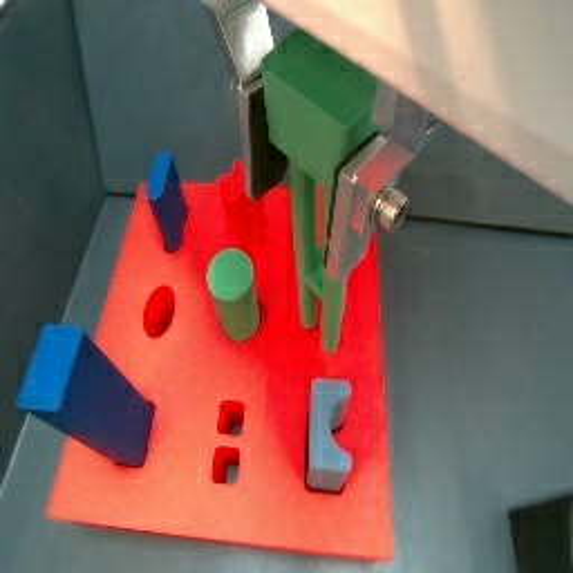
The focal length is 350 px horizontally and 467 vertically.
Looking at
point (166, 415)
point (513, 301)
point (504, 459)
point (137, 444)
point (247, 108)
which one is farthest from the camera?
point (513, 301)

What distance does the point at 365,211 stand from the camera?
113 millimetres

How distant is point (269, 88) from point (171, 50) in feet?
0.965

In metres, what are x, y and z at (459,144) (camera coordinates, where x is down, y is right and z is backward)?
(-0.109, 0.181, -0.350)

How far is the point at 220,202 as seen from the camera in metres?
0.336

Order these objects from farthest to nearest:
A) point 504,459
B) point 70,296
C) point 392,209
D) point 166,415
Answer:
1. point 70,296
2. point 504,459
3. point 166,415
4. point 392,209

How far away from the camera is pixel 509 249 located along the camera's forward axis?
360 mm

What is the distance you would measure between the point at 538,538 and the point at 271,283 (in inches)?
9.09

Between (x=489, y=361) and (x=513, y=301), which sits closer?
(x=489, y=361)

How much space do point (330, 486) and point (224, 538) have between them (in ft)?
0.236

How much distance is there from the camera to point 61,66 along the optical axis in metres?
0.359

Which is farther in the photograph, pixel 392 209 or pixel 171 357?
pixel 171 357

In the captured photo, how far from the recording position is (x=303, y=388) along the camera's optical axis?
0.261 meters

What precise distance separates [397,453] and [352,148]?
229mm

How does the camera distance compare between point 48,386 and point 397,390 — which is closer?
point 48,386

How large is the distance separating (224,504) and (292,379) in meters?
0.079

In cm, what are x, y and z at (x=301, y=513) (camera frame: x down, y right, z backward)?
(11.0, 1.4, -22.8)

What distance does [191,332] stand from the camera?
0.283m

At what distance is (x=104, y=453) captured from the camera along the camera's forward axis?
220mm

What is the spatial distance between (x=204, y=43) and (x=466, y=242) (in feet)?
1.029

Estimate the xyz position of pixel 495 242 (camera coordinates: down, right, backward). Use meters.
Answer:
(-0.036, 0.226, -0.364)

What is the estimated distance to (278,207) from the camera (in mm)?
332

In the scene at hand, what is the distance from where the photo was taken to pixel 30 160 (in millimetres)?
325
